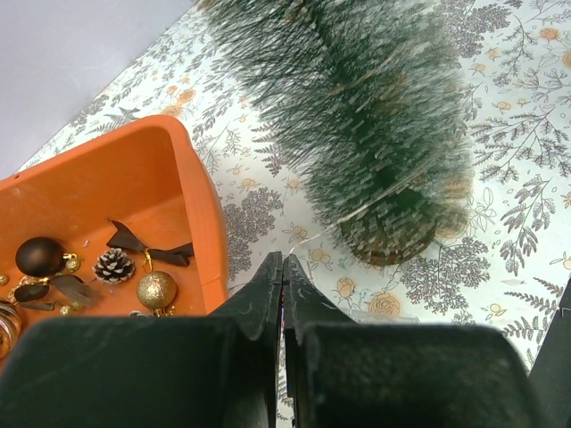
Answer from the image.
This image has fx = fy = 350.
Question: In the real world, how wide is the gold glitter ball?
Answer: 3.7 cm wide.

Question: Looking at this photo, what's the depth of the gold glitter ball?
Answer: I'd say 33.6 cm.

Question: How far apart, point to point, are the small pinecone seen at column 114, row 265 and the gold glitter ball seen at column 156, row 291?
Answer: They're about 6.2 cm apart.

